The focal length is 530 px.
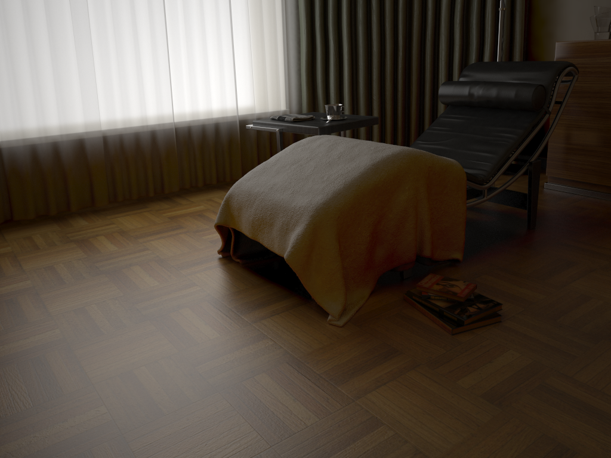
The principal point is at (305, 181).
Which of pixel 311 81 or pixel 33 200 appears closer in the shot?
pixel 33 200

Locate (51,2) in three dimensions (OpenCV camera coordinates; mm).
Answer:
(-1357, -960, 2816)

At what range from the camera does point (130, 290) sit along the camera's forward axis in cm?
207

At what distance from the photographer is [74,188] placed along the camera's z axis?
119 inches

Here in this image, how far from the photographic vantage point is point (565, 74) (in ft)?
8.99

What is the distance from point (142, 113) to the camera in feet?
10.5

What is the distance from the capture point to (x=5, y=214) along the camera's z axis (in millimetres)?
2887

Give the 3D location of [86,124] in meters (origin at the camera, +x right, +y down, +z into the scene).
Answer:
(-1.25, -0.33, 3.01)

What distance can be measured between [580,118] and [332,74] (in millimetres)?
1601

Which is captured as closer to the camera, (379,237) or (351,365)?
(351,365)

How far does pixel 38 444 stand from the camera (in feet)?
4.11

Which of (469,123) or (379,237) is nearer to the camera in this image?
(379,237)

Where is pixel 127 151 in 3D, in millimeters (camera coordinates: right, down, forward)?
(-1074, -184, 3190)

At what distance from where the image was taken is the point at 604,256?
223 centimetres

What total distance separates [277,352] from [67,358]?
0.64 meters

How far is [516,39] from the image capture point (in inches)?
138

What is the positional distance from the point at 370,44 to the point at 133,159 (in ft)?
5.87

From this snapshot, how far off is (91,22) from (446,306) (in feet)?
8.09

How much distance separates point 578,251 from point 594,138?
1.03 m

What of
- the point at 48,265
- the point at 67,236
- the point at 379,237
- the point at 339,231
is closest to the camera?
the point at 339,231

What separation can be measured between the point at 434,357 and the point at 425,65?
259 cm

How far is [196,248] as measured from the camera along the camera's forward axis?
2.49 m

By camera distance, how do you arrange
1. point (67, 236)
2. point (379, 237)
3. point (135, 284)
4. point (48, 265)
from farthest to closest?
point (67, 236) > point (48, 265) > point (135, 284) > point (379, 237)
